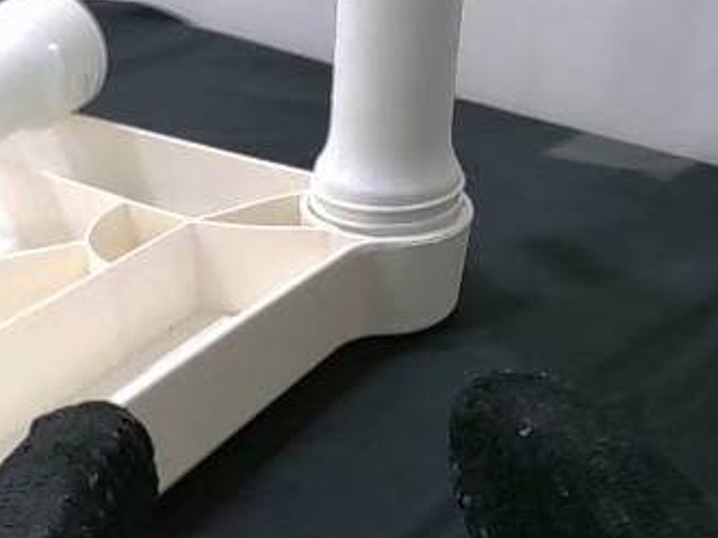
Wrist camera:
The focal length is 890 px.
Of the surface at (33, 513) and the surface at (365, 437), the one with the larger depth is the surface at (365, 437).
The upright white leg at (402, 27) is at a depth of 29cm.
From where the picture was taken, the surface at (599, 434) is about 8cm away.
The surface at (690, 222) sits 43cm from the camera.
